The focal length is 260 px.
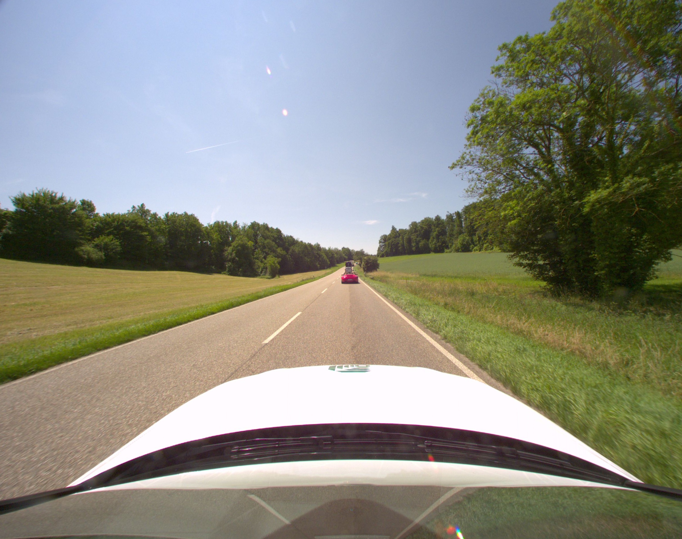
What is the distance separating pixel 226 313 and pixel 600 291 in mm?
23138

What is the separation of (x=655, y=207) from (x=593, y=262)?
4.32 m

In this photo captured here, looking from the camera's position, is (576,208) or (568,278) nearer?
(576,208)

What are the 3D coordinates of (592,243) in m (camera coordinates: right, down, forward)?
(17.41, -1.72, 18.01)

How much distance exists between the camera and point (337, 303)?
11986 mm

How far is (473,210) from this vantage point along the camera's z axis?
22.3m

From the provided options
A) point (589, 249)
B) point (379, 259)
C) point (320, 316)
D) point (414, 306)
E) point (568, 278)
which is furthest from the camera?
point (379, 259)

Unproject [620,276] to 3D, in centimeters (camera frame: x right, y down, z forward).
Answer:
(1787, 55, 1658)

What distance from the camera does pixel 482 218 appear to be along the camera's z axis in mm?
24318

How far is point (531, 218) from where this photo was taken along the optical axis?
19407mm

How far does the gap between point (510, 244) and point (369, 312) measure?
1995 centimetres

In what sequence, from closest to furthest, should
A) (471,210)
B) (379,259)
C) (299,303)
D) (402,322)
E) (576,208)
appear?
(402,322) → (299,303) → (576,208) → (471,210) → (379,259)

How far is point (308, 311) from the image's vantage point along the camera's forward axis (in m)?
9.73

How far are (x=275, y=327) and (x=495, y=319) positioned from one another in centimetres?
822

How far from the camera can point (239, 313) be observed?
10.4m

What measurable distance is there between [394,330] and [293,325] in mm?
2843

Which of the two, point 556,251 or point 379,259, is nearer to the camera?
point 556,251

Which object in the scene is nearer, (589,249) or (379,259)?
(589,249)

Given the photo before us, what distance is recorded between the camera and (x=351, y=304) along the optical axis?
1136 cm

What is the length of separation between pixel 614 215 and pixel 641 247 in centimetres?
282

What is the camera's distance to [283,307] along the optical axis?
37.3 feet

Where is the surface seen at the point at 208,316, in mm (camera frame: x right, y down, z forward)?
(-5434, 1905, 10099)

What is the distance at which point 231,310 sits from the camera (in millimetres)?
11556
